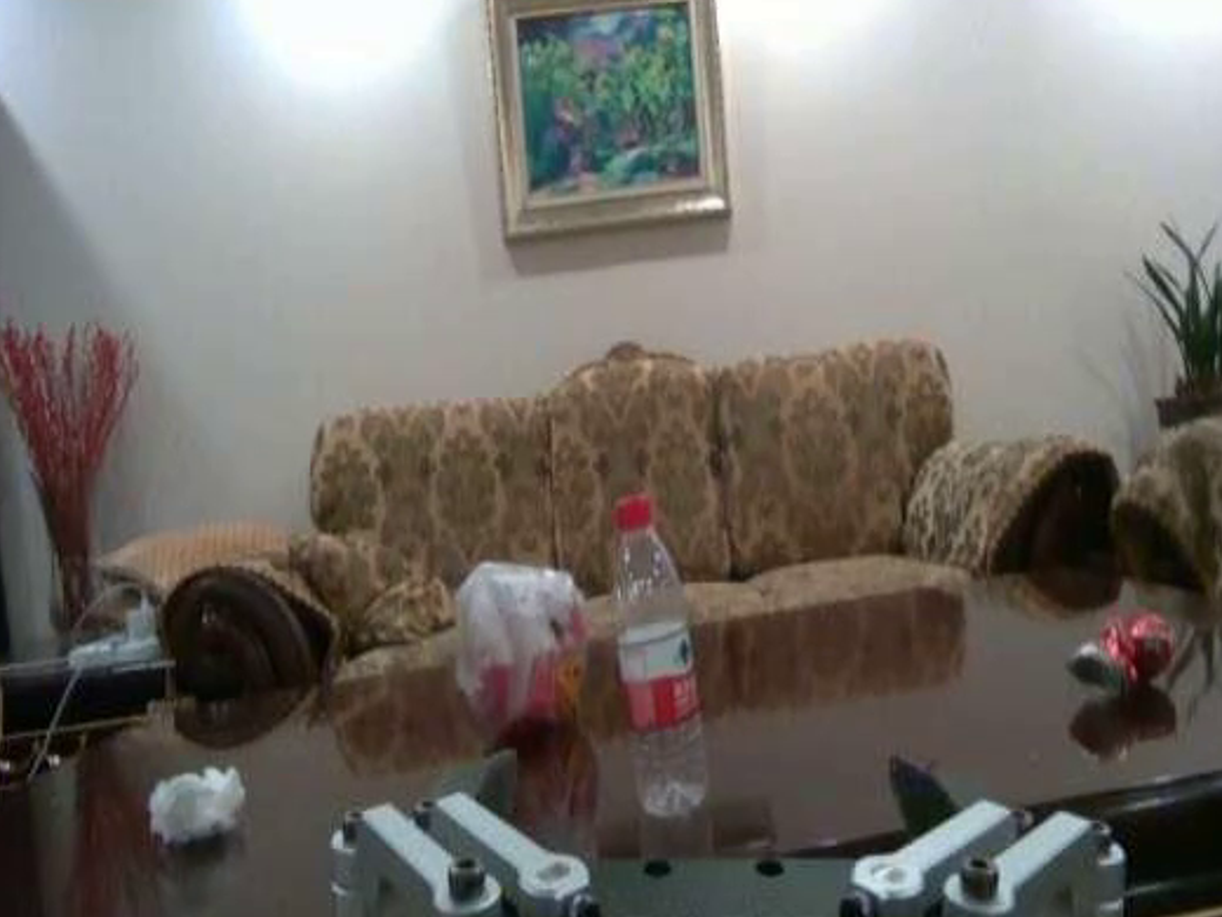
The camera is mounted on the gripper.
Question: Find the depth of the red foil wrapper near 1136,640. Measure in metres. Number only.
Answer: 0.789

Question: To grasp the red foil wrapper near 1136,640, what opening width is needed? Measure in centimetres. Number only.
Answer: 7.3

